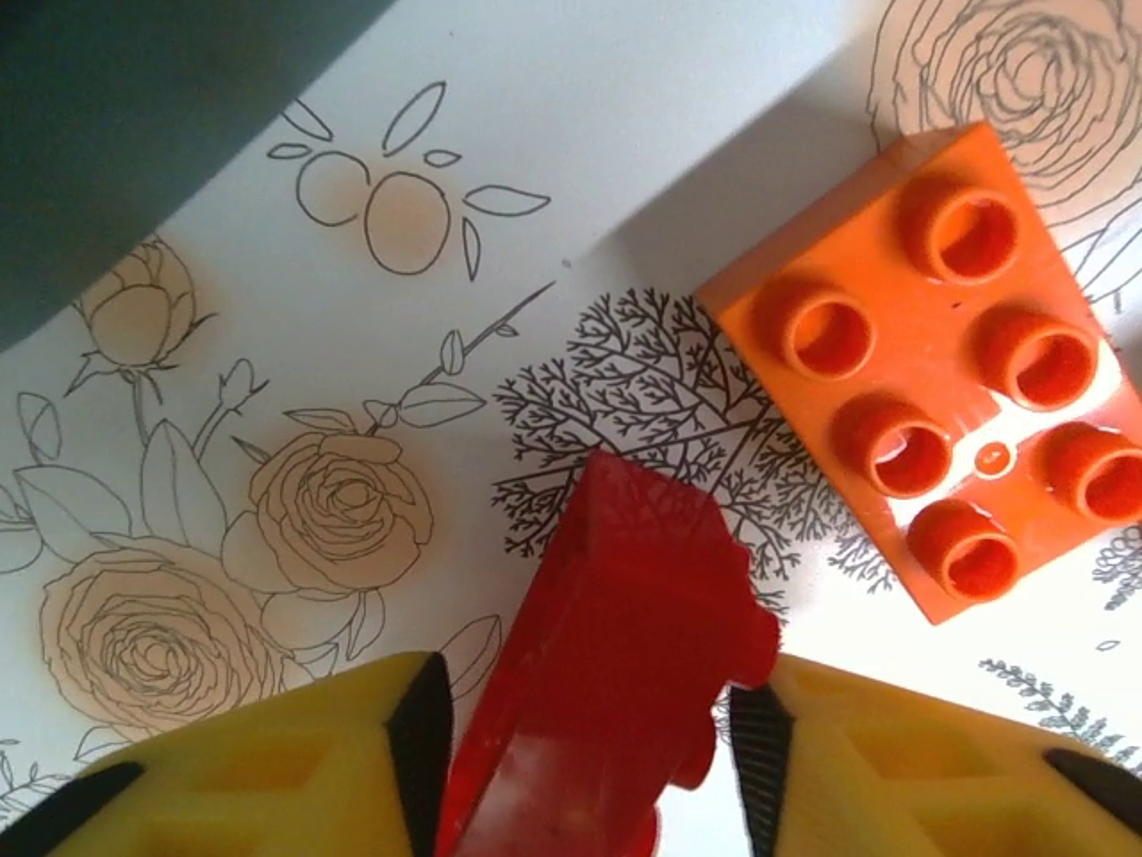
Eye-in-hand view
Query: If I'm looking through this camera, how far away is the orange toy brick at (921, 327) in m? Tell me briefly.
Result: 0.071 m.
